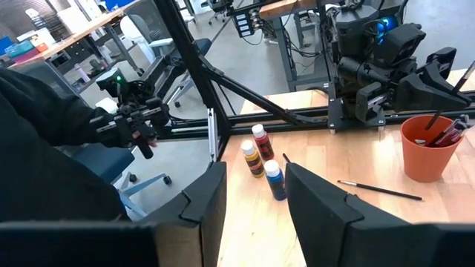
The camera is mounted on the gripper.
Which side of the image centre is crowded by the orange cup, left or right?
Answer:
right
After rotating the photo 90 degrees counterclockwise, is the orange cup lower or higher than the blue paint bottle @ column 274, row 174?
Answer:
higher
